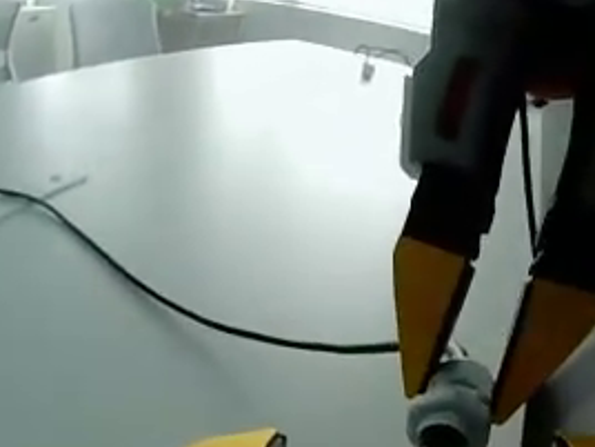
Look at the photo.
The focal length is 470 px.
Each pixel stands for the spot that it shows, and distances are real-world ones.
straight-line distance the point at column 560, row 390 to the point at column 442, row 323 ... 0.282 meters
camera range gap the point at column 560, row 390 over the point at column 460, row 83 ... 0.196 meters
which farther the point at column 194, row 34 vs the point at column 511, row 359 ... The point at column 194, row 34
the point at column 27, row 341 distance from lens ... 0.333 meters
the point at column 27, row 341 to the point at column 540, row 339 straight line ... 0.372 meters
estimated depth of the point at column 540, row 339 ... 0.116 meters
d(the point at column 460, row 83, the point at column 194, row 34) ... 2.960 meters
